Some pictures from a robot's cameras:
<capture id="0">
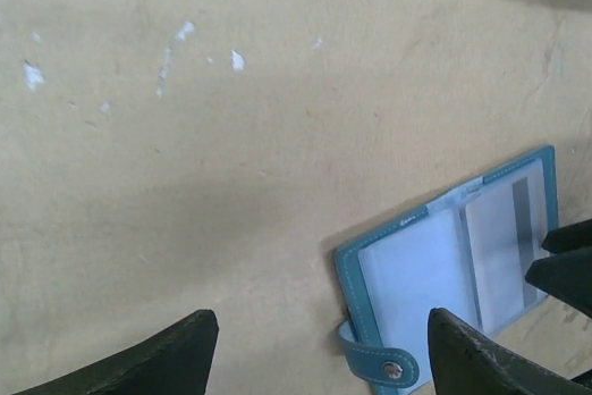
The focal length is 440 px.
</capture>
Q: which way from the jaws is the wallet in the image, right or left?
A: right
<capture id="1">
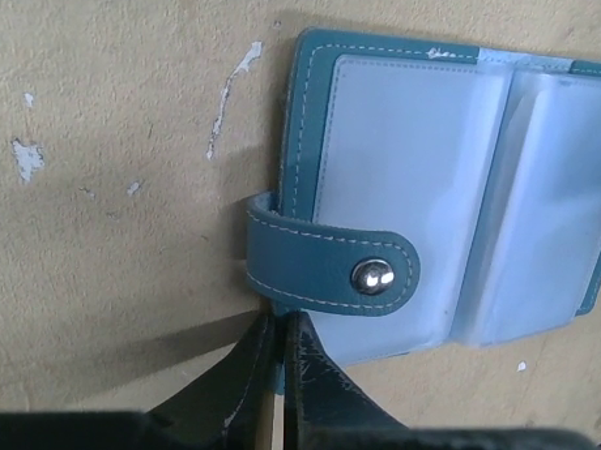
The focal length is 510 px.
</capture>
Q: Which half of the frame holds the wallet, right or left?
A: right
